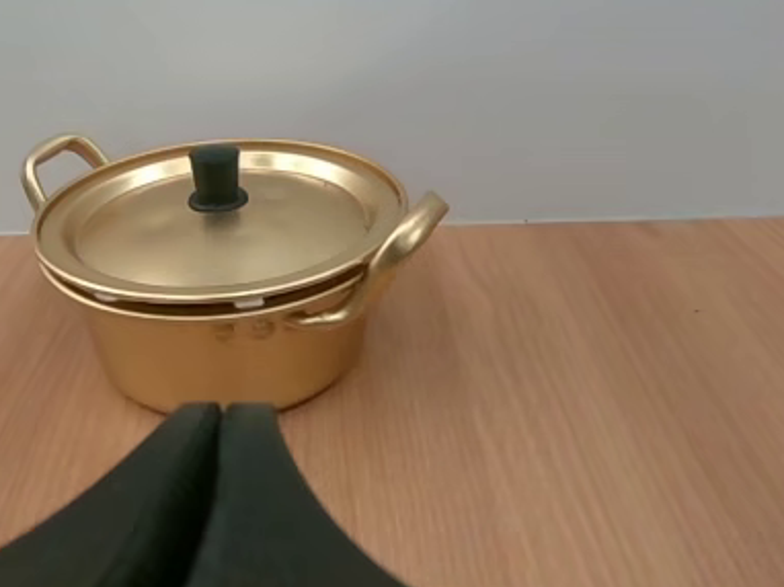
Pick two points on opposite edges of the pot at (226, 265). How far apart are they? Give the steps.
Physical span ≈ 14.1 cm
Opposite edges: (43, 272), (390, 279)
Apparent span = √((390 - 43)² + (279 - 272)²) = 347 px
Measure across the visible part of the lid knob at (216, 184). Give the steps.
Physical span ≈ 2.9 cm
Opposite edges: (213, 147), (219, 210)
Apparent span = √((219 - 213)² + (210 - 147)²) = 63 px
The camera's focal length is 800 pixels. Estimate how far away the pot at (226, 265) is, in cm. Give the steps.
Distance from the camera = focal length × physical span / apparent span = 800 × 14.1 / 347 = 32.5 cm
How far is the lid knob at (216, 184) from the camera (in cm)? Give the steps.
Distance from the camera = focal length × physical span / apparent span = 800 × 2.9 / 63 = 36.8 cm
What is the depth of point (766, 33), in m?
0.444
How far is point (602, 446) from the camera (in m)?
0.325
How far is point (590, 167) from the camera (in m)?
0.487
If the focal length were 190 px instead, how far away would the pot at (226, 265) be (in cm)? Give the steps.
Distance from the camera = focal length × physical span / apparent span = 190 × 14.1 / 347 = 7.7 cm
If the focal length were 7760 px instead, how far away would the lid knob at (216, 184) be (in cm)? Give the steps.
Distance from the camera = focal length × physical span / apparent span = 7760 × 2.9 / 63 = 357.2 cm
